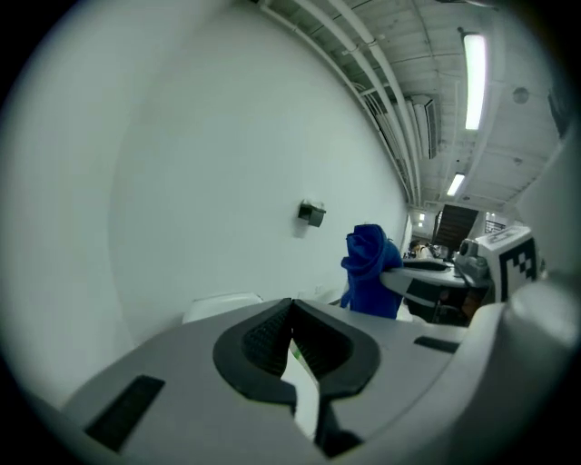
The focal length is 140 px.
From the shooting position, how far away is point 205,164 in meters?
0.543

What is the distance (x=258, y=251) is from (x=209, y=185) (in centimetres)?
45.3

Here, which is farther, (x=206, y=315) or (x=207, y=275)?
(x=207, y=275)

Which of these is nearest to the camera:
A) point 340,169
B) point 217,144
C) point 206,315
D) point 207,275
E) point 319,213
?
point 206,315

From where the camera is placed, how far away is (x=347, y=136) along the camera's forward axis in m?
1.083

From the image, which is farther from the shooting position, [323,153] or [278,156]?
[323,153]

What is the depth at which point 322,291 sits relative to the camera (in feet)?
4.461

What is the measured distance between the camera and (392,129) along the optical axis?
4.136 ft

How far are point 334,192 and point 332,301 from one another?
128.4 centimetres

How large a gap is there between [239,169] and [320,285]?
1216 millimetres

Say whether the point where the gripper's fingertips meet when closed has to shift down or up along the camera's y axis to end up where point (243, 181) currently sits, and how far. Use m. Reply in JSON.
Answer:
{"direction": "up", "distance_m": 0.323}

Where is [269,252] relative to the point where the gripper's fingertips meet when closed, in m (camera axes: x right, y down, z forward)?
(-0.138, 0.071, 0.753)

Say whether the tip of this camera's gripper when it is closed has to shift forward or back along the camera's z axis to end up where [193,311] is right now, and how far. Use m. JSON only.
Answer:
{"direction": "forward", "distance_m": 0.296}

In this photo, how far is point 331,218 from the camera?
1177 mm

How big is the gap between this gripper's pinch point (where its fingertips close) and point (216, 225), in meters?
0.656

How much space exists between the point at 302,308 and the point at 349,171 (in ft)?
4.636

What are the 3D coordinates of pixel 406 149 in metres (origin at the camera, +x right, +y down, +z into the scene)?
(1.680, -1.201, 1.436)

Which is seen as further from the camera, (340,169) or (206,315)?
(340,169)

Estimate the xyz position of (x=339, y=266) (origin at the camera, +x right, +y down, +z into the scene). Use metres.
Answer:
(0.550, 0.379, 1.452)

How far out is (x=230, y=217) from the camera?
0.673m

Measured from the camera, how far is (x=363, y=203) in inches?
58.92

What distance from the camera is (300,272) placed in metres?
1.084

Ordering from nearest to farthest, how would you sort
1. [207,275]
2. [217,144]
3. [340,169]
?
[217,144] < [207,275] < [340,169]

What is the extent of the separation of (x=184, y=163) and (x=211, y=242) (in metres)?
0.403

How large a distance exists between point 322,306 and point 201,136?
770 millimetres

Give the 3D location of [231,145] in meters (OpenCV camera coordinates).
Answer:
(-0.291, -0.433, 0.586)

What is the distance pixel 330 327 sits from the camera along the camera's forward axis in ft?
0.214
